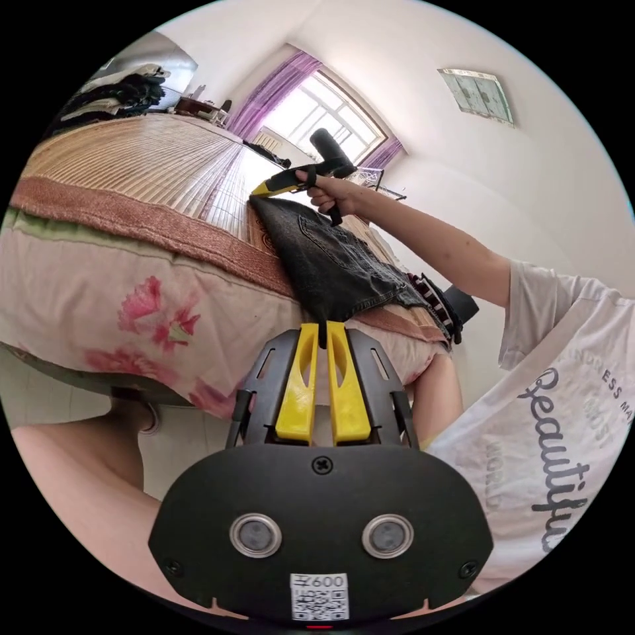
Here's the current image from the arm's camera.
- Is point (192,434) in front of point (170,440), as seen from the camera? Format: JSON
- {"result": false}
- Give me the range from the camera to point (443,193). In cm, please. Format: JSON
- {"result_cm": 354.5}
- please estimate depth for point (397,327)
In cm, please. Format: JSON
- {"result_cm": 56.0}
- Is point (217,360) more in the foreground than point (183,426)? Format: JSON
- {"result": true}
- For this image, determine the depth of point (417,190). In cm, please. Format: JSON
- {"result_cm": 409.9}
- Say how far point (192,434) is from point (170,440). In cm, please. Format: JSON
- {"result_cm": 11.2}
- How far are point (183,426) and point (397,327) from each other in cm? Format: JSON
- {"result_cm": 98.5}
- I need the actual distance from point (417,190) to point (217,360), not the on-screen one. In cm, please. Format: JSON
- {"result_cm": 617.6}
